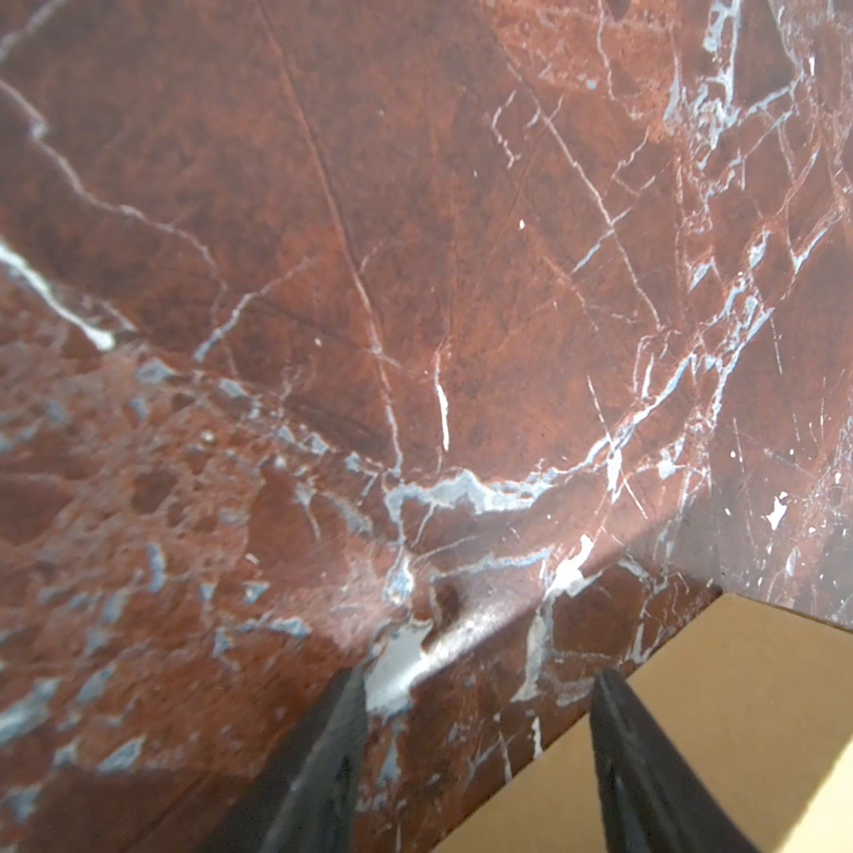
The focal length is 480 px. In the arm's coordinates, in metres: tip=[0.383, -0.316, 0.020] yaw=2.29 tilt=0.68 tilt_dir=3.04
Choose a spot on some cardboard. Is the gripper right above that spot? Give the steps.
Cardboard: pixel (778, 748)
Going straight down, the gripper lands at: (435, 665)
Offset right in the image: about 0.062 m
Offset up in the image: about -0.016 m
Image right, in the arm's axes = (cos(yaw), sin(yaw)) = (cos(2.29), sin(2.29)) = (-0.659, 0.752)
Image up, in the arm's axes = (-sin(yaw), cos(yaw)) = (-0.752, -0.659)
Move = offset right * image right + offset up * image up = 0.062 * (-0.659, 0.752) + (-0.016) * (-0.752, -0.659) = (-0.029, 0.057) m
Target = tip + move = (0.383, -0.316) + (-0.029, 0.057) = (0.354, -0.259) m
Distance to move = sqrt((-0.029)^2 + 0.057^2) = 0.064 m
Lined up (within 0.02 m)? 0.064 >= 0.02, so no
